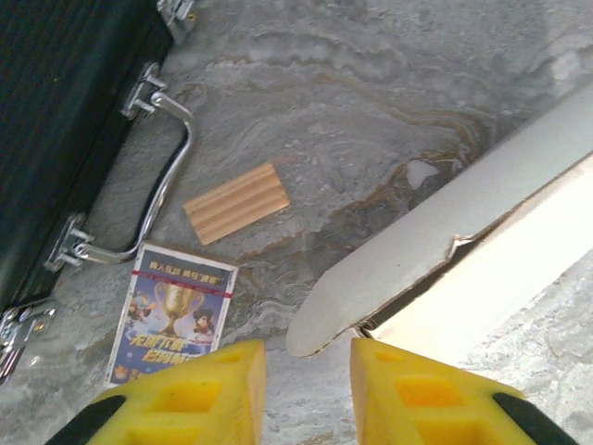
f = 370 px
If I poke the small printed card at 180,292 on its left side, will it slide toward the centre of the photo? Yes.
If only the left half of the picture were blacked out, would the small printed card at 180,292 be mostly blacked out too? Yes.
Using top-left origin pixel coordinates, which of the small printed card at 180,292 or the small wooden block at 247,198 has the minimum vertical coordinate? The small wooden block.
